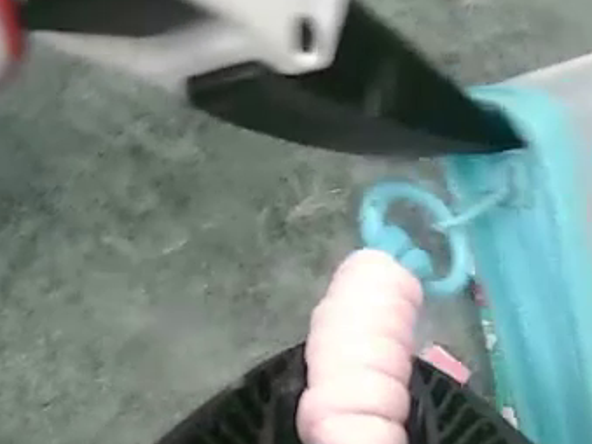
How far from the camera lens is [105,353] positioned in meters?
0.275

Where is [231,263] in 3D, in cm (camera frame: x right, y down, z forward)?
(-2.2, 1.4, 28.1)

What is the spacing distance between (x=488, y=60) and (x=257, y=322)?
0.428 feet

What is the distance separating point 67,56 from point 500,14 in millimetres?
157

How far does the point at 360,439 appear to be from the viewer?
0.116m

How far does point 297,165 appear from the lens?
0.936 ft

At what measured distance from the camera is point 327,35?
0.130 metres

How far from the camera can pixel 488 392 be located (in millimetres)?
282

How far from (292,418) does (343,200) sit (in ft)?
0.558

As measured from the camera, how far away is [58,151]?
281 millimetres

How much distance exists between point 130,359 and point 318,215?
0.081m

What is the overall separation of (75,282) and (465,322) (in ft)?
0.446

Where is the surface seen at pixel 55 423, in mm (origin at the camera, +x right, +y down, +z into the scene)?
(-79, 67, 272)

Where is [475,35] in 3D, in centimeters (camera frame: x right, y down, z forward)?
(6.8, -7.1, 29.6)

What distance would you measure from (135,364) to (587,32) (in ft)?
0.686

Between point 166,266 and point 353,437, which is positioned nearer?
point 353,437

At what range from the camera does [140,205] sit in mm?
281

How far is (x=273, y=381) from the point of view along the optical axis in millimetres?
125

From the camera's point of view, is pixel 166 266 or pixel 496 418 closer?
pixel 496 418

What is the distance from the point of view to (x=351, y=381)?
0.120 metres
